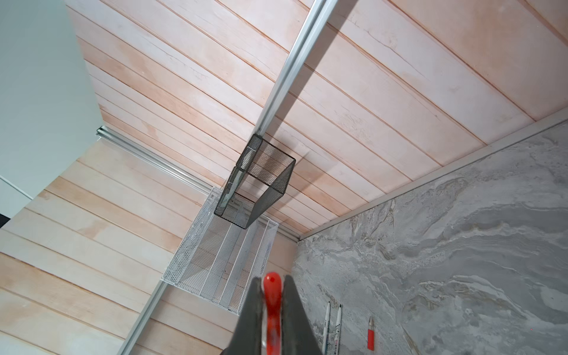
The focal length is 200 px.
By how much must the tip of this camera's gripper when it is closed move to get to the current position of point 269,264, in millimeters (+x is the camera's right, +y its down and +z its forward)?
(0, 313, 760)

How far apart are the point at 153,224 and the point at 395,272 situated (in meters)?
0.784

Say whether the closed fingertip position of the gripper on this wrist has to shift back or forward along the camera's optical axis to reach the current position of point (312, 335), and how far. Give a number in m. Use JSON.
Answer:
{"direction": "back", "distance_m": 0.032}

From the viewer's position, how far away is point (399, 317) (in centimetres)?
35.2

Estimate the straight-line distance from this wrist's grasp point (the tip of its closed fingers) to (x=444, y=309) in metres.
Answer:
0.365

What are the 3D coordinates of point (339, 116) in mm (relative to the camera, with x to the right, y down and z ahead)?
(157, -124, 450)

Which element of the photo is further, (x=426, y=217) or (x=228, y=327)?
(x=228, y=327)

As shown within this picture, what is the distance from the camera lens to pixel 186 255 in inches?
26.13

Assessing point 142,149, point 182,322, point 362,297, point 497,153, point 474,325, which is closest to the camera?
point 474,325

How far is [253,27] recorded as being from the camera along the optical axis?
1.266 ft

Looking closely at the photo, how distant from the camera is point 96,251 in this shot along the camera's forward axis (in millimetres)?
662

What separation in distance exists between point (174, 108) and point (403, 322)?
73.5 centimetres

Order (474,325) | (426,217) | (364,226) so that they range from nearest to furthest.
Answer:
1. (474,325)
2. (426,217)
3. (364,226)

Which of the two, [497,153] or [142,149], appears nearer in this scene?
[497,153]

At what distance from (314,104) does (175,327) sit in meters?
0.777

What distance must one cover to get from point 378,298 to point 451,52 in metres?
0.434

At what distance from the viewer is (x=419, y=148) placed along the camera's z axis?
0.432 metres

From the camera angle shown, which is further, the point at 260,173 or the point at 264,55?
the point at 260,173

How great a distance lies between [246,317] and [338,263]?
0.579 meters

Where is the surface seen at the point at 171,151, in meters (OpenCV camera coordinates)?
(-0.394, -0.086, 0.793)

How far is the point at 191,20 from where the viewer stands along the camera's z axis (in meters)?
0.415

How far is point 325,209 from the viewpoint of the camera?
2.367ft

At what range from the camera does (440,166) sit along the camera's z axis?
44.2 centimetres

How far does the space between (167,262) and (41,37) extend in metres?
0.677

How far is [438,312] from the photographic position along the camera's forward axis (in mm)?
306

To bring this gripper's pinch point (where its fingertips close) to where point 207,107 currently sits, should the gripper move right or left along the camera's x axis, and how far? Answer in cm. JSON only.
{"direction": "left", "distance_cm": 17.9}

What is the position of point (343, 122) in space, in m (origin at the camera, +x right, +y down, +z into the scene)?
(0.171, -0.112, 0.458)
